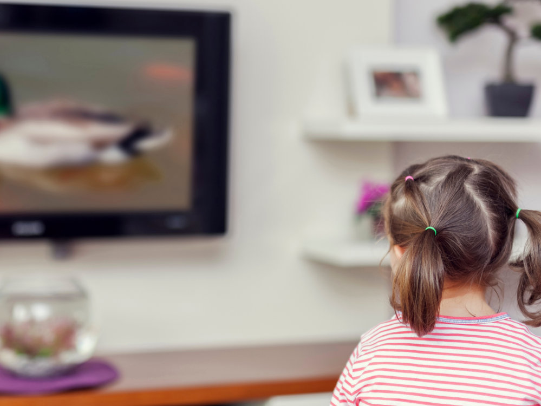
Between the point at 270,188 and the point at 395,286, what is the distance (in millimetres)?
1206

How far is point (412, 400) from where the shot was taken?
1.36 meters

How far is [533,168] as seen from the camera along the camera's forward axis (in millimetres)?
2827

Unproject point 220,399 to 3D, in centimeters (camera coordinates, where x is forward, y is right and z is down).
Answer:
(213, -12, 46)

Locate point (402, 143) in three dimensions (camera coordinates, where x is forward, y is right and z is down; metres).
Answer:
(2.72, 0.39, -0.18)

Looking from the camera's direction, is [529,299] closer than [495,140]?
Yes

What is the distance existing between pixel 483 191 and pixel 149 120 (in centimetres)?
120

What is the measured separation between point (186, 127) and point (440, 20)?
0.82 metres

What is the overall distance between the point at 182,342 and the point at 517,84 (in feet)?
3.88

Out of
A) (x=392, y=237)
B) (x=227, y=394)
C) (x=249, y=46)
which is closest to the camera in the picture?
(x=392, y=237)

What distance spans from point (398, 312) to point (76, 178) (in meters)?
1.14

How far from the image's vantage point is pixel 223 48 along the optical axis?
2.39 m

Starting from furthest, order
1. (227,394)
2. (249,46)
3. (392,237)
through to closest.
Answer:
(249,46) > (227,394) > (392,237)

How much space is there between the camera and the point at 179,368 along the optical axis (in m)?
2.27

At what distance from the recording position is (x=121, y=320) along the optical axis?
246 centimetres

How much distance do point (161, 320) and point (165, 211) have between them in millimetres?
312

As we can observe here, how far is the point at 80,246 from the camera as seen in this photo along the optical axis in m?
2.42

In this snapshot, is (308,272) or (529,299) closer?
(529,299)

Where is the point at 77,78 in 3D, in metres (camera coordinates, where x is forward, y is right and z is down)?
(2.31, -0.49, -0.32)

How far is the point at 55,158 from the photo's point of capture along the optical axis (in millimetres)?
2295

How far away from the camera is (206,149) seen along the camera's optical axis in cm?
240

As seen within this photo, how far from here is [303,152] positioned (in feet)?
8.48

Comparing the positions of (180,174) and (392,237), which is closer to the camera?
(392,237)
